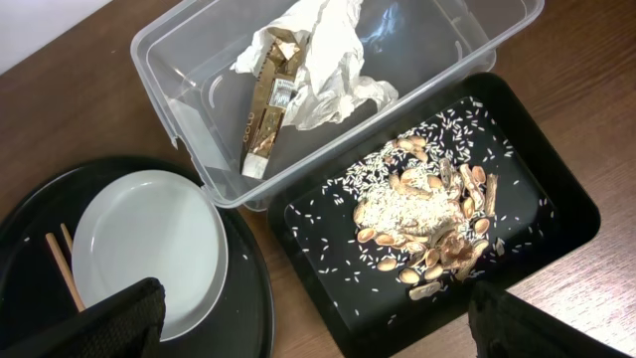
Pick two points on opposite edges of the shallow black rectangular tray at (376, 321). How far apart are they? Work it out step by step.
Real span ≈ 27.3 cm
Edges: (305, 287), (550, 145)
Span in pixels = √((550 − 305)² + (287 − 145)²) = 283 px
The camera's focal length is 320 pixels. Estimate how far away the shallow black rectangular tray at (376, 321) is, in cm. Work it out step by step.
Depth = focal length × real span ÷ span in pixels = 320 × 27.3 ÷ 283 = 30.9 cm
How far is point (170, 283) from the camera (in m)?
0.36
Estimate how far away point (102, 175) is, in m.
0.39
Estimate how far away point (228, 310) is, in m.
0.35
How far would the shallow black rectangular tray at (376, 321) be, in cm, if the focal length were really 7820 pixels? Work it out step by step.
Depth = focal length × real span ÷ span in pixels = 7820 × 27.3 ÷ 283 = 754.4 cm
